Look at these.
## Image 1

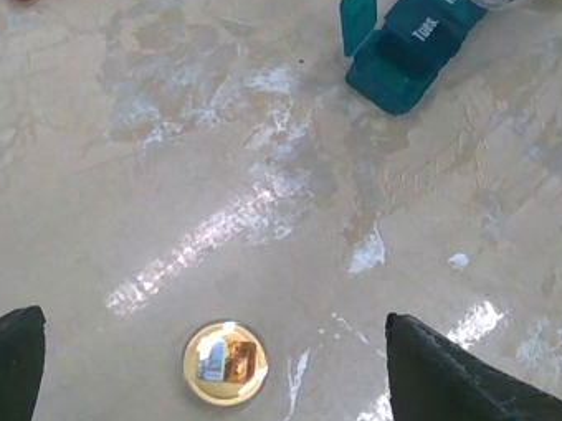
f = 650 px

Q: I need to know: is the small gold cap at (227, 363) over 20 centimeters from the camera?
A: yes
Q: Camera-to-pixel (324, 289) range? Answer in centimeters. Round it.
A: about 31 centimeters
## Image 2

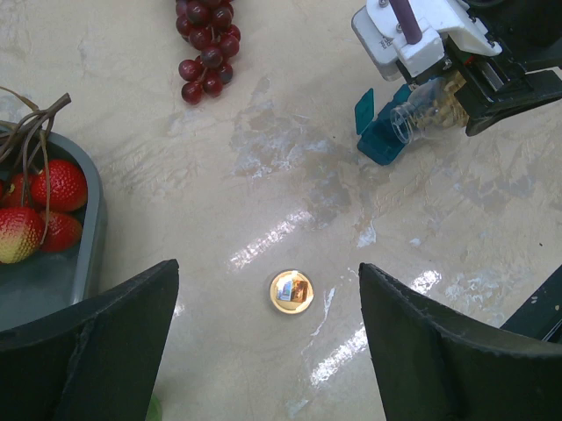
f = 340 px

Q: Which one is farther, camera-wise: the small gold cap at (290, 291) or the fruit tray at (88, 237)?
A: the small gold cap
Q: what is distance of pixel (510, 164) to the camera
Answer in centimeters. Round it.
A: about 36 centimeters
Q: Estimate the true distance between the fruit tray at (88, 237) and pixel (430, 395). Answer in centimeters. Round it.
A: about 24 centimeters
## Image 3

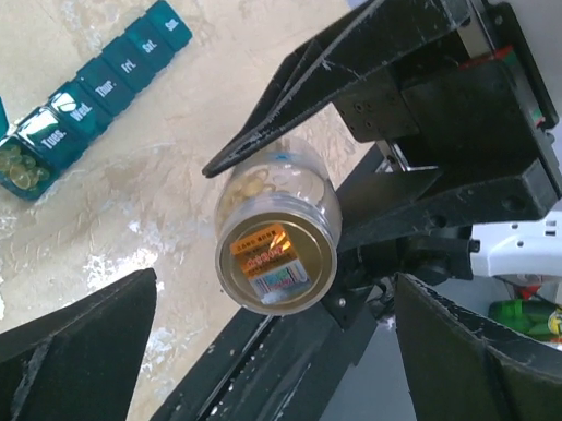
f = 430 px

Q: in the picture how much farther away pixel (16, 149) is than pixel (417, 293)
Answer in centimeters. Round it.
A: about 16 centimeters
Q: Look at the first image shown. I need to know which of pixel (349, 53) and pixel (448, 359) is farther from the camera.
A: pixel (349, 53)
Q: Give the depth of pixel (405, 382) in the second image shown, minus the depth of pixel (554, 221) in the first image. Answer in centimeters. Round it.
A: -25 centimeters
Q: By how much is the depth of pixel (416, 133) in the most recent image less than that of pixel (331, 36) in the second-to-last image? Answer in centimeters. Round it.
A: 19 centimeters
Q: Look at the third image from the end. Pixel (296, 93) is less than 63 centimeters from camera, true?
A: yes
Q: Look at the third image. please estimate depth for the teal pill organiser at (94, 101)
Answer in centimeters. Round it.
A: about 31 centimeters
